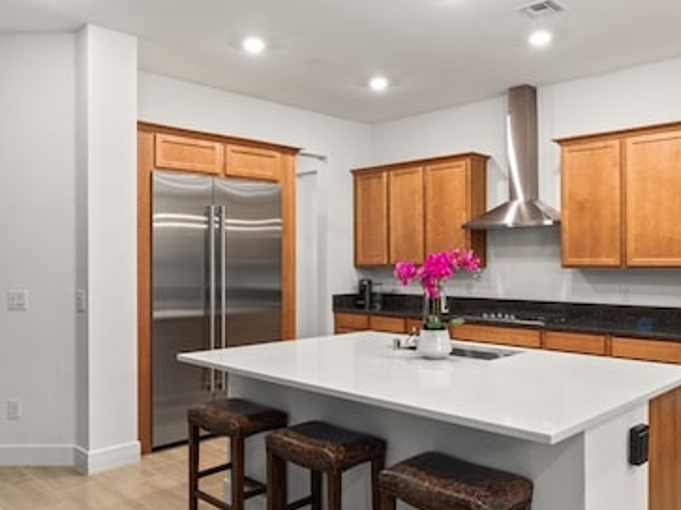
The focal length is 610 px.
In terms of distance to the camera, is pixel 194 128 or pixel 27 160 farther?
pixel 194 128

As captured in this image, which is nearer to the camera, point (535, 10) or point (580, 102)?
point (535, 10)

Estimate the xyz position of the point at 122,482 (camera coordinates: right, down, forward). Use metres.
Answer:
(-1.30, 1.36, 3.69)

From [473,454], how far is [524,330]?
8.35 feet

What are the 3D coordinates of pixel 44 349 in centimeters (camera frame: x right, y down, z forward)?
(-192, 62, 403)

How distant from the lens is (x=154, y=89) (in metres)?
4.90

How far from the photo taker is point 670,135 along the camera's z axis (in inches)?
164

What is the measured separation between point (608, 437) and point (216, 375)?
126 inches

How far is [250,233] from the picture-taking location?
16.2 feet

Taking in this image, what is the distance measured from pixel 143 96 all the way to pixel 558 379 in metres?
3.84

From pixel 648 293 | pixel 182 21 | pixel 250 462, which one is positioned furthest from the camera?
pixel 648 293

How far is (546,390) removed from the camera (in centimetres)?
217

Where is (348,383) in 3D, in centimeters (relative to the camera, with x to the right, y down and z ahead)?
(3, 49, 232)

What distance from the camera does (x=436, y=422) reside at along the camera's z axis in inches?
91.5

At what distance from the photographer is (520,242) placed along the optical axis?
5.30 metres

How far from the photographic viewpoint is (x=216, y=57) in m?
4.44

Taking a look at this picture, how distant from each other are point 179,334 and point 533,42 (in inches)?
126

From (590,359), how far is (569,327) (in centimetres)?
158

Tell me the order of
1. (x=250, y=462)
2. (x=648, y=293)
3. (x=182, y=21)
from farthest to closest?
(x=648, y=293) → (x=182, y=21) → (x=250, y=462)

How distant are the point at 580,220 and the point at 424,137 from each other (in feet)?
6.47

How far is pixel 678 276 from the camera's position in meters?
4.38

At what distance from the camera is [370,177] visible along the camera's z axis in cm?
616
